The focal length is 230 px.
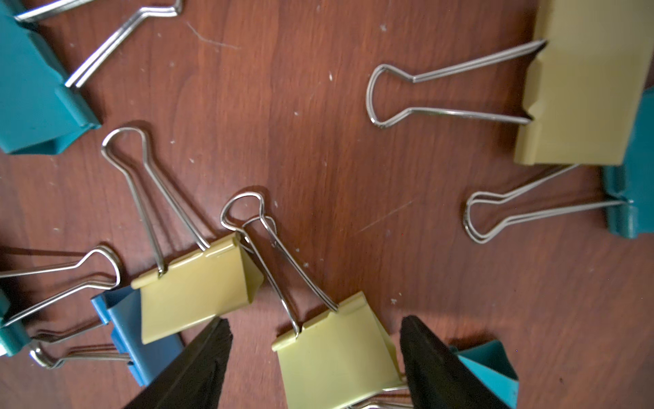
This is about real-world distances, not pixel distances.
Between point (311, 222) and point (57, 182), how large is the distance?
0.108m

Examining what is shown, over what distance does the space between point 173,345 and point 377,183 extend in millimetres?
120

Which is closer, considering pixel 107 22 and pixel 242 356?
pixel 107 22

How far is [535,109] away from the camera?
7.9cm

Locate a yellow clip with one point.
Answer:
(336, 357)

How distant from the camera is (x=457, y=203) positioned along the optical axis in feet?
0.321

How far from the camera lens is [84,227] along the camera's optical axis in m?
0.102

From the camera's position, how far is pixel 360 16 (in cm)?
8.1

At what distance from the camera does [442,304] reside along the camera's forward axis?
11.1 centimetres

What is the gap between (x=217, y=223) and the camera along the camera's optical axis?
0.331 feet

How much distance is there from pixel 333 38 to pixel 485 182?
0.264 feet

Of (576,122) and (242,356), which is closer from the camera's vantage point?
(576,122)

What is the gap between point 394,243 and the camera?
103mm

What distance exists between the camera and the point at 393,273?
0.349 ft

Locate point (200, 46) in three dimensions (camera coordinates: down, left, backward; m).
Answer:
(-0.052, 0.042, -0.083)

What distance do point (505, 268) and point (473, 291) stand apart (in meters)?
0.017

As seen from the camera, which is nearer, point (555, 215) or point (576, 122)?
point (576, 122)

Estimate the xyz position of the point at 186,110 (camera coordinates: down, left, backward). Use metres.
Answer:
(-0.033, 0.051, -0.089)
